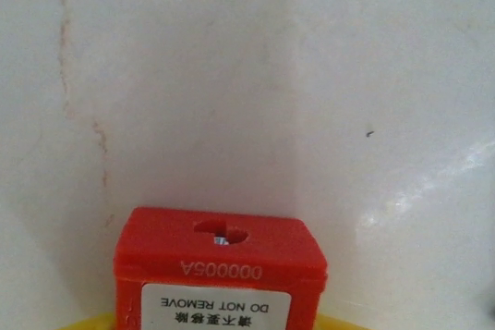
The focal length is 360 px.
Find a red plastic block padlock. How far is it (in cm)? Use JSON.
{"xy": [218, 290], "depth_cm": 6.6}
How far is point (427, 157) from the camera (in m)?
0.077
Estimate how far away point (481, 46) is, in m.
0.069
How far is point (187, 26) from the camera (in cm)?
6.8
